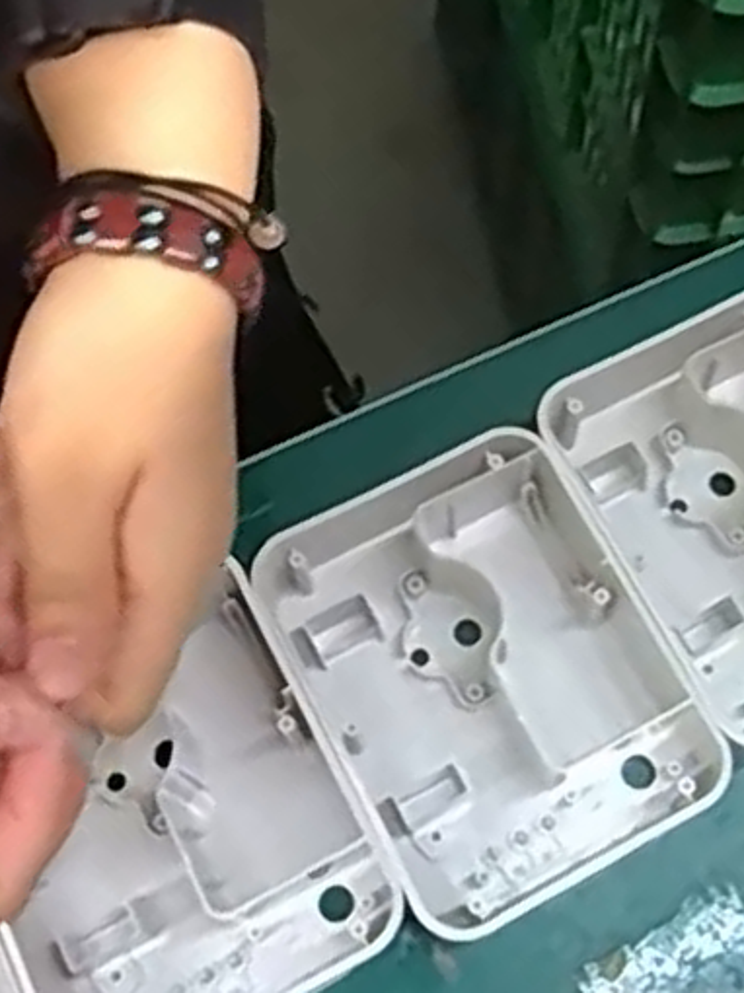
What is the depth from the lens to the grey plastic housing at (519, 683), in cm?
38.5
